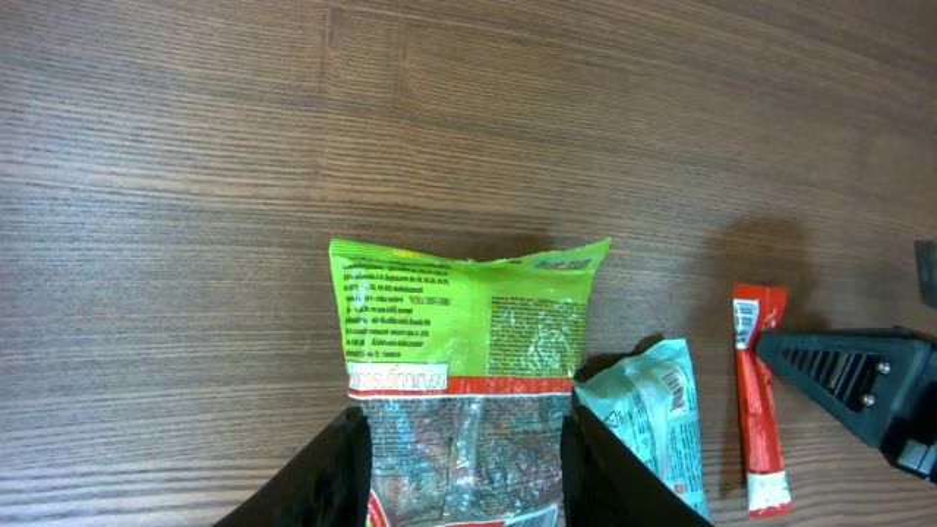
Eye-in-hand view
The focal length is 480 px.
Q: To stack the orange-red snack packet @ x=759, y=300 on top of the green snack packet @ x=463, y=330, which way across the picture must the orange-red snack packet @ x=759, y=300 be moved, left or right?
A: Left.
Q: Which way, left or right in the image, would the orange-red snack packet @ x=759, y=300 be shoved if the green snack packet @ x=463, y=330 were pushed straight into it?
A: Right.
